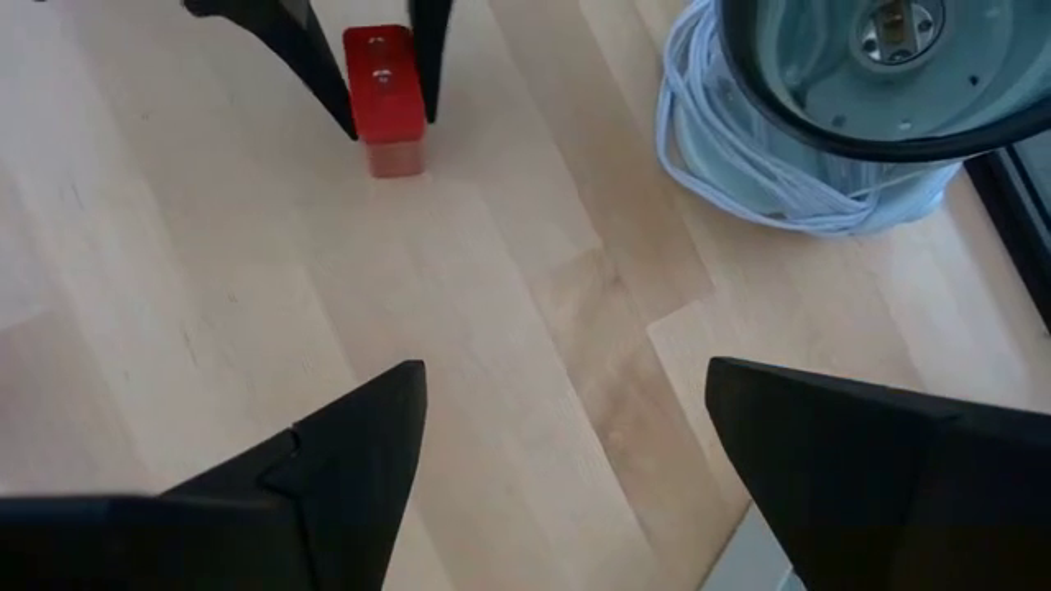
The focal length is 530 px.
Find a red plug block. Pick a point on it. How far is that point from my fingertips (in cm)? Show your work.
Where the fingertips would meet: at (576, 386), depth: about 10.9 cm
Red plug block: at (381, 56), depth: about 20.9 cm
Forward = object depth - fingertip depth = 20.9 - 10.9 = 10.0 cm
Right of the fingertips: about -6.7 cm
Down from the fingertips: about -11.3 cm
Distance = sqrt(forward^2 + right^2 + down^2) = sqrt(10.0^2 + (-6.7)^2 + (-11.3)^2) = 16.5 cm
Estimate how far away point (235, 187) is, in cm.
24.8
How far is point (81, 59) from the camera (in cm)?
24.1
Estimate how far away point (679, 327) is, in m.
0.282
